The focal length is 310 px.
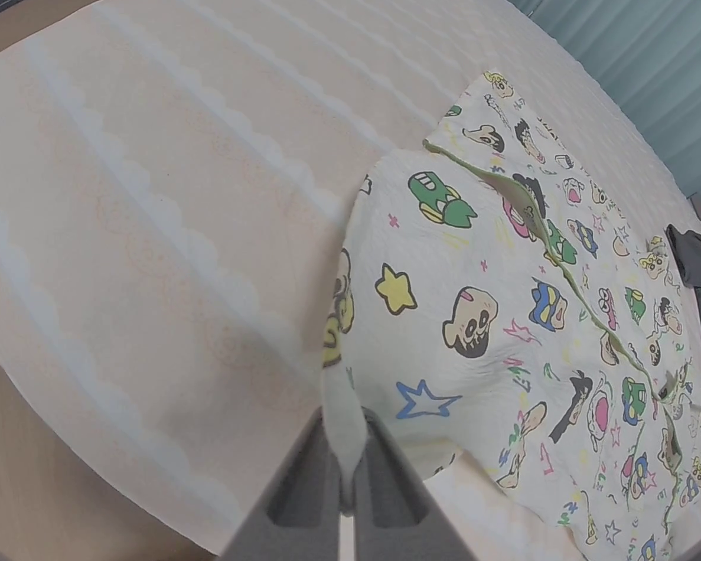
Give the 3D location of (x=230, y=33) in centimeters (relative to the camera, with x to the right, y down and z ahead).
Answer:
(-10.8, -21.9, 21.1)

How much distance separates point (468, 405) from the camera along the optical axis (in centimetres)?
13.7

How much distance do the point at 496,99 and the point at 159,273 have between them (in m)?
0.391

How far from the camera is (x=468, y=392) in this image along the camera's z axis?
14.0 centimetres

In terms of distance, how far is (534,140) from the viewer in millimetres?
321

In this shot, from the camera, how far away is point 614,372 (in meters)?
0.231

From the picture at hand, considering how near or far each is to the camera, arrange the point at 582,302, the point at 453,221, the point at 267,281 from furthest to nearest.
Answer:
1. the point at 582,302
2. the point at 453,221
3. the point at 267,281

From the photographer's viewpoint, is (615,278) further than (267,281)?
Yes

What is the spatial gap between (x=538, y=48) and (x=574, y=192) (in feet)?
2.026

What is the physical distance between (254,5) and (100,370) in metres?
0.358

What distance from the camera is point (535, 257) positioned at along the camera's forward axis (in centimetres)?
22.2

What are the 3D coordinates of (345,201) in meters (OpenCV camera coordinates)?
(-0.003, -0.050, 0.188)

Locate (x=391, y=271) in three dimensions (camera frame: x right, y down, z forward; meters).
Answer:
(0.020, -0.004, 0.149)

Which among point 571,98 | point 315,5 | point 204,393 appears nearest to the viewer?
point 204,393

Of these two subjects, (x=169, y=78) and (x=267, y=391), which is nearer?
(x=267, y=391)

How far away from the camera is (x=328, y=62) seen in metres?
0.240

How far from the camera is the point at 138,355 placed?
12.0 cm

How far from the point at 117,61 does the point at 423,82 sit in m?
0.290

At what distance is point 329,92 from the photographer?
0.223 metres

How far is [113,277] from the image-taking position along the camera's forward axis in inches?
4.84

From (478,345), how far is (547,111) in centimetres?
46.7

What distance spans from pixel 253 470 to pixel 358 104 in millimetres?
259

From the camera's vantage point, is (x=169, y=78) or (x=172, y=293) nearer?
(x=172, y=293)
